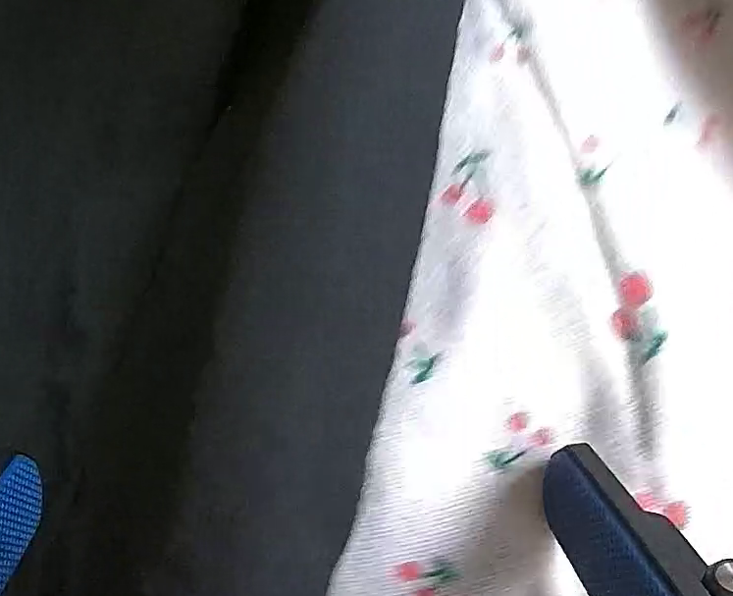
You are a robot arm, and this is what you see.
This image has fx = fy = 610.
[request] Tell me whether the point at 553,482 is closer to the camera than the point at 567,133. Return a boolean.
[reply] true
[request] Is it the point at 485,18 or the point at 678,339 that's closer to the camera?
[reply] point at 678,339
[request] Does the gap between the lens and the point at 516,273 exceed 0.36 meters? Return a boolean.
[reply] false
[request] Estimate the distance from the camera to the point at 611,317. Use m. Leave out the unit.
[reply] 0.138
